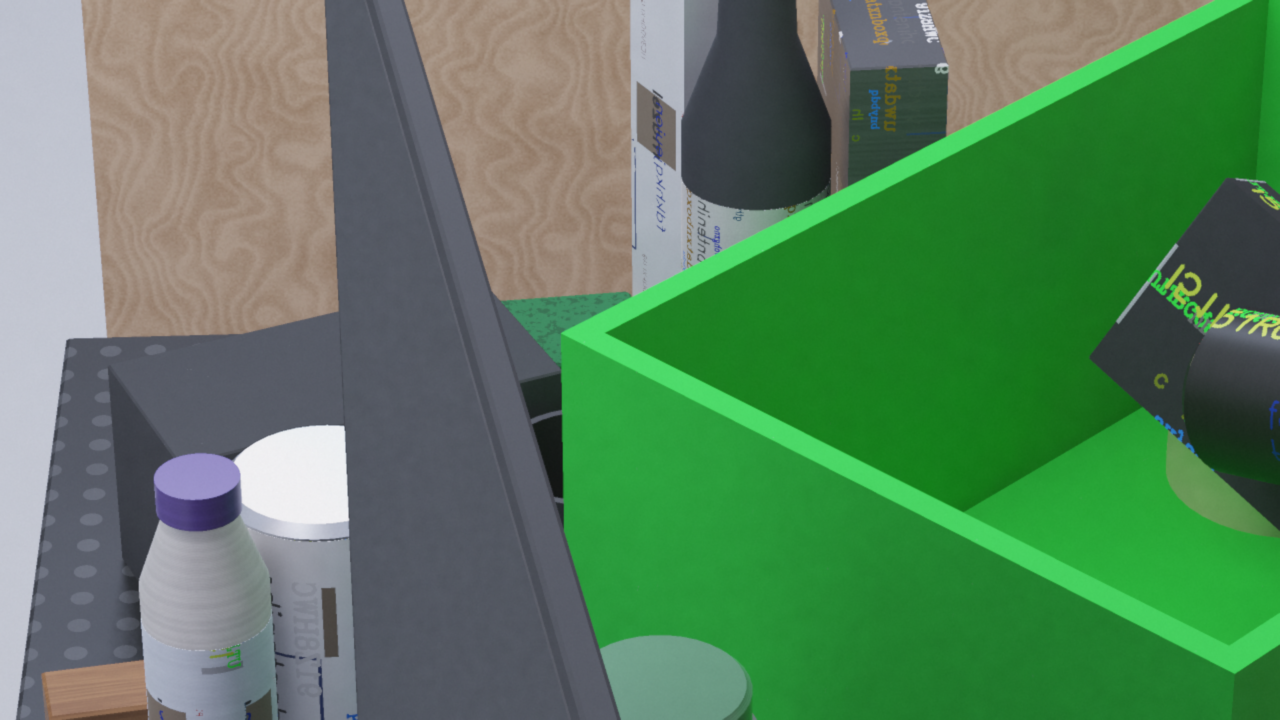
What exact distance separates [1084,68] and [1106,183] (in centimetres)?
5.1

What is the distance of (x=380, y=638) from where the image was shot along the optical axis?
132.7cm

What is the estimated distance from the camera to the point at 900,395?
173.1 centimetres

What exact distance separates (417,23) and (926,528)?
741 mm

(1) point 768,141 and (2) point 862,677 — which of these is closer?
(2) point 862,677

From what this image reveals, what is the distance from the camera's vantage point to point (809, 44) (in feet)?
7.142

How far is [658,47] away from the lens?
1811mm

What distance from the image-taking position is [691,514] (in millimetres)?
1571

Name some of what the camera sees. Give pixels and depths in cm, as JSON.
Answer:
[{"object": "bottle", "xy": [205, 600], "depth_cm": 156.0}]

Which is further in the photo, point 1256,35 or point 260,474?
point 1256,35

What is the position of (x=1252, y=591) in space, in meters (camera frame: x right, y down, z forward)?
(0.237, 0.090, 1.743)

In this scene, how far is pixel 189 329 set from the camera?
7.362 ft

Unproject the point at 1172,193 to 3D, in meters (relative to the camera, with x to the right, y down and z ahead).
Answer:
(0.215, -0.067, 1.818)

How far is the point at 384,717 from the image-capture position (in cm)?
133.9

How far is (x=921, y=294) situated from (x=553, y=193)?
52.1cm

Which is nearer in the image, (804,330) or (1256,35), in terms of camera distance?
(804,330)

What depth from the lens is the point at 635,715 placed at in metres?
1.455

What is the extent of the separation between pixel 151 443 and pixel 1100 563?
37.3 centimetres
